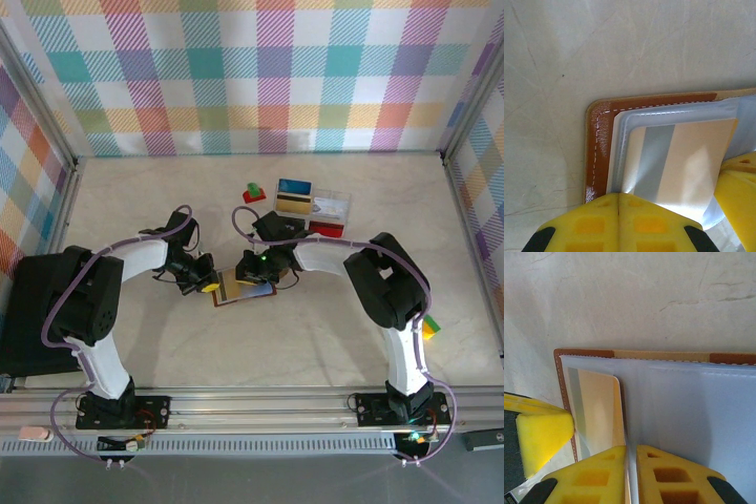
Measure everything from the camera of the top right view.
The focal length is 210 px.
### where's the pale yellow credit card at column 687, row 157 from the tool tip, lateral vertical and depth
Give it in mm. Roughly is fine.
right: 32 mm; up: 19 mm; forward: 9 mm

